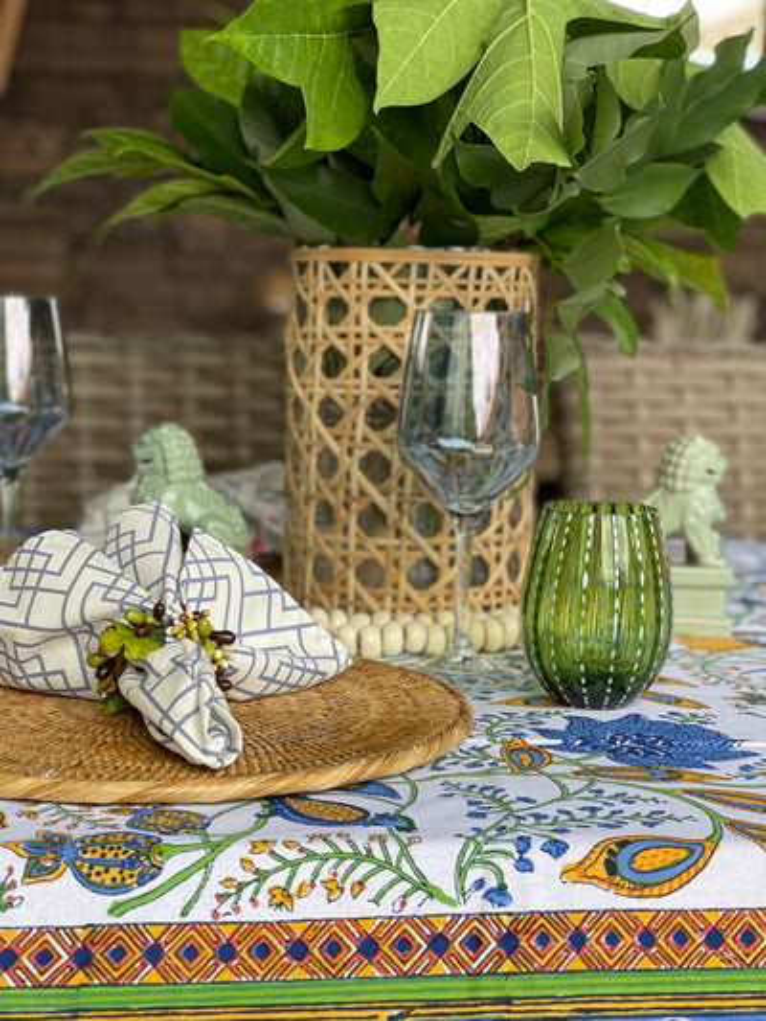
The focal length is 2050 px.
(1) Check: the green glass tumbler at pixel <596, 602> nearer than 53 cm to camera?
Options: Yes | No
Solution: No
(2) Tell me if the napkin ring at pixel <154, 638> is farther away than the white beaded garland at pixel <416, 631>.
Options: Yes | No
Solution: No
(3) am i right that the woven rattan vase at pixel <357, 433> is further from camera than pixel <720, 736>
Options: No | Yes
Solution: Yes
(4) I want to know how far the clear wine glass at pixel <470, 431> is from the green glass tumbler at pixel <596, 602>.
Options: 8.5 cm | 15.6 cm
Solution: 15.6 cm
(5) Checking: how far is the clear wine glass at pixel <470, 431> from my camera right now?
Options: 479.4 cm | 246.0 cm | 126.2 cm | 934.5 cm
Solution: 126.2 cm
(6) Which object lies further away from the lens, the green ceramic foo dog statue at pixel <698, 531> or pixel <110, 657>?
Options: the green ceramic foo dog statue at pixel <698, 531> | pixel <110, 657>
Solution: the green ceramic foo dog statue at pixel <698, 531>
